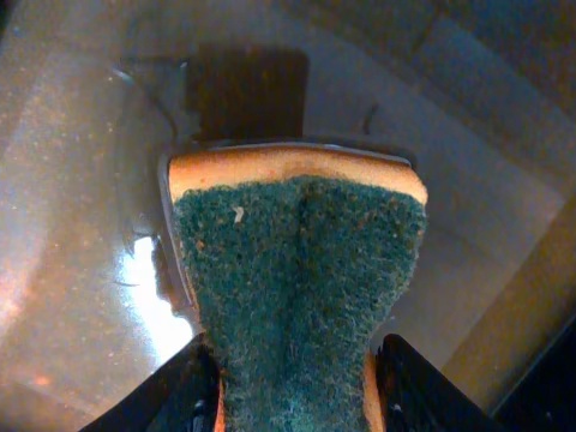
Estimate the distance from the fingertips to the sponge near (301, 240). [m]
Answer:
0.035
